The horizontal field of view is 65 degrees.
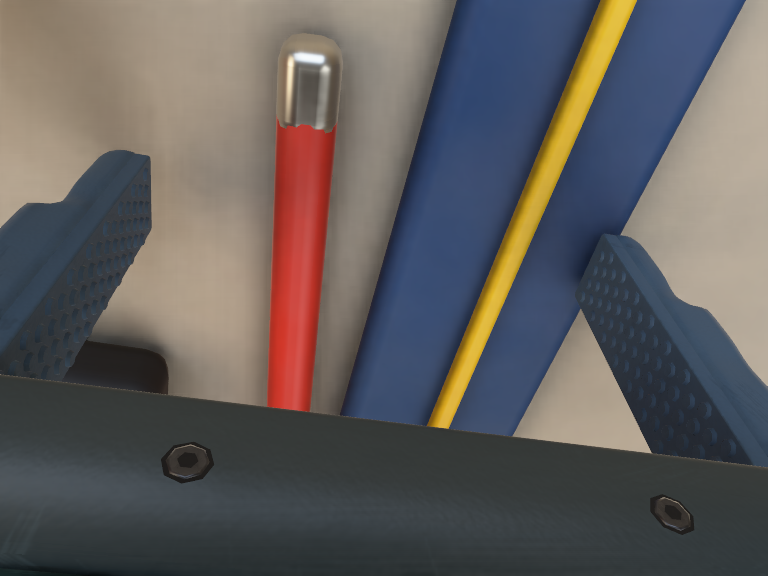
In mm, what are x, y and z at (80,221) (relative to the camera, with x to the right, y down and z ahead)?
(-56, -12, 111)

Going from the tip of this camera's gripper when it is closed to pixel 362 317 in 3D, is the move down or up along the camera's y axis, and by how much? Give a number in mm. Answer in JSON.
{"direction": "down", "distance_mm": 23}

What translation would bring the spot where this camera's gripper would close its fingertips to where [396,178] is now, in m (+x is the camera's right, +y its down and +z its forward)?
(0.004, -0.014, 0.007)

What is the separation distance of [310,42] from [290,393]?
0.102m

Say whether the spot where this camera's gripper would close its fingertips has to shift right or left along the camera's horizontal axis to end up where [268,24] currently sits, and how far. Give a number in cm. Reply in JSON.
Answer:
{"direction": "left", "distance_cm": 2.5}

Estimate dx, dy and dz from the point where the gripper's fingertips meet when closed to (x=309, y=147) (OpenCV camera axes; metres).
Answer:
(-0.016, -0.018, -0.014)

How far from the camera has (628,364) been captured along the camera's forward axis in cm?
13.3

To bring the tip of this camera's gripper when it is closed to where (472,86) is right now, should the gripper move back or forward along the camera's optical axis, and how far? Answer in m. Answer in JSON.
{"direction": "back", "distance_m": 0.018}

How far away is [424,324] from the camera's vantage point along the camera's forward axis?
173mm

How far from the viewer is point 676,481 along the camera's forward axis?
6.9 cm

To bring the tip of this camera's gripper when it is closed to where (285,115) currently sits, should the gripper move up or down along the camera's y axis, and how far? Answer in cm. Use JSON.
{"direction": "up", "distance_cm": 2.4}

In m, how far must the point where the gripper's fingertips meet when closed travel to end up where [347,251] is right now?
0.022

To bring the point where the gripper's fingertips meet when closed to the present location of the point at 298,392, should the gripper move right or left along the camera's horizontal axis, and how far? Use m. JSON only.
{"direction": "left", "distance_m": 0.025}

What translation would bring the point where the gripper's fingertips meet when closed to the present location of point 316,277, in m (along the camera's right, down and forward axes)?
(-0.017, 0.012, 0.010)

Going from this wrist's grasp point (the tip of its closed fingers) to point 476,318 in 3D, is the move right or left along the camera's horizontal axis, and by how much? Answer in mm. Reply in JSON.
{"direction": "right", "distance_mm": 26}

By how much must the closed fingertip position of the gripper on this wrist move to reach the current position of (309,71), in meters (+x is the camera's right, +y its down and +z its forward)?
(-0.015, -0.031, -0.024)

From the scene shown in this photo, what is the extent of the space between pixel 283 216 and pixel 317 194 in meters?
0.010

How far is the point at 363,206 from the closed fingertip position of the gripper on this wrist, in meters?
0.014

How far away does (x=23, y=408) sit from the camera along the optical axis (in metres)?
0.059
